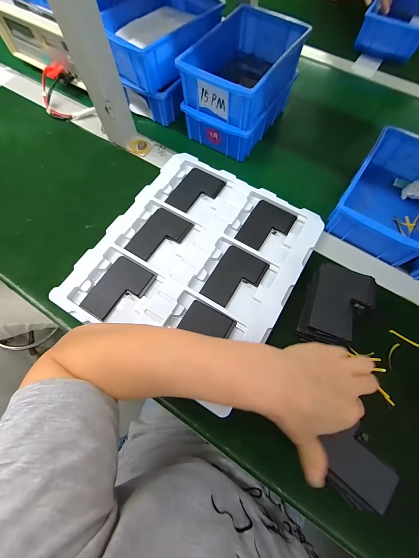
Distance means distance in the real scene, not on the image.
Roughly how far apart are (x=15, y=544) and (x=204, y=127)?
0.511 meters

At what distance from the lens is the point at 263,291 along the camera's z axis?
336mm

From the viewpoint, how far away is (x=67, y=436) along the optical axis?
17.4 cm

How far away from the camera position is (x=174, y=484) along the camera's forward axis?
0.220 m

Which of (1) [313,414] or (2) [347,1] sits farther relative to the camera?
(2) [347,1]

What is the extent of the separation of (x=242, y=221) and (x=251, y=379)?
0.256 meters

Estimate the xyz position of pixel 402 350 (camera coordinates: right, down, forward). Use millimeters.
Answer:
(262, 98, 327)

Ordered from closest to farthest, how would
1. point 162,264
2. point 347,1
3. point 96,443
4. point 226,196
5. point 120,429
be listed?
point 96,443
point 162,264
point 226,196
point 120,429
point 347,1

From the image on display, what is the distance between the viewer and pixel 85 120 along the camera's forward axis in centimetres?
48.3

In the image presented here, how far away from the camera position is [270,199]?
0.394 m

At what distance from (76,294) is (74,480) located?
0.749ft

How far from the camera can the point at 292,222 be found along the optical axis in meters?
0.383

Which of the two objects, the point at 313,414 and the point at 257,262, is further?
the point at 257,262

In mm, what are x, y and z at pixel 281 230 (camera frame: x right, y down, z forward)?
(113, -76, 377)

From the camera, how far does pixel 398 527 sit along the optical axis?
10.03 inches

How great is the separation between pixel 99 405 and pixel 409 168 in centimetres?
57.4

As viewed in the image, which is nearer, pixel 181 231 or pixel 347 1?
pixel 181 231

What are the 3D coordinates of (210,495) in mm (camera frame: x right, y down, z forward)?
(1, 201, 222)

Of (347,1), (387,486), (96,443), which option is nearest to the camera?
(96,443)

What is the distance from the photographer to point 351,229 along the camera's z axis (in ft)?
1.162

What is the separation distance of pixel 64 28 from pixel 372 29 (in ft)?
2.108

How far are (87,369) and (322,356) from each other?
21.8 centimetres

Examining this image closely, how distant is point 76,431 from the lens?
0.180m
